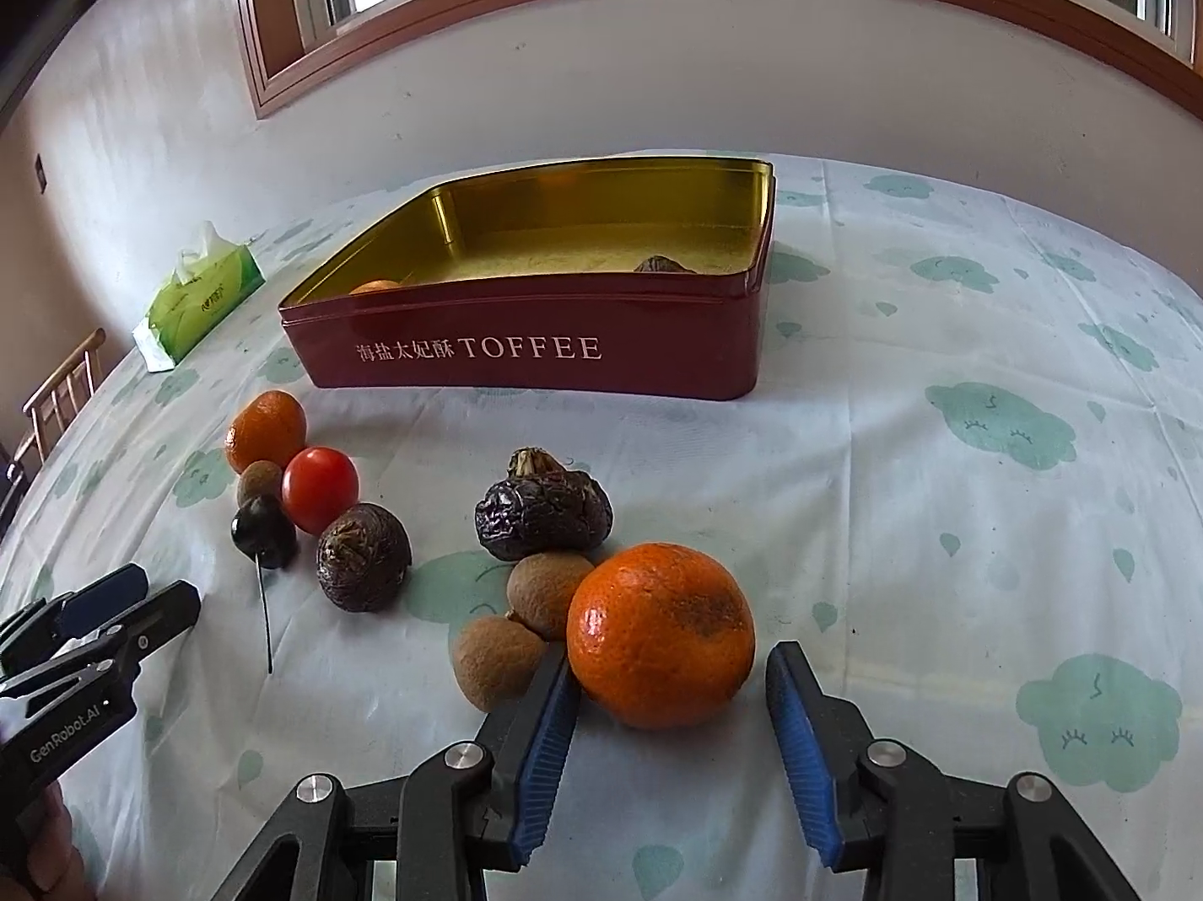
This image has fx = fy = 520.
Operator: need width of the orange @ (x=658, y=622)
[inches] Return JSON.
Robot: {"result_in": 1.5}
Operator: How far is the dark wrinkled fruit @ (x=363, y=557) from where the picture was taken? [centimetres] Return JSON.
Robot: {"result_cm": 13.4}
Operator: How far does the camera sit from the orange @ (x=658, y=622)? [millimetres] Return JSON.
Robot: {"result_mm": 98}
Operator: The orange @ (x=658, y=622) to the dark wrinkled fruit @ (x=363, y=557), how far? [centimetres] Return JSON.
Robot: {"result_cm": 9.6}
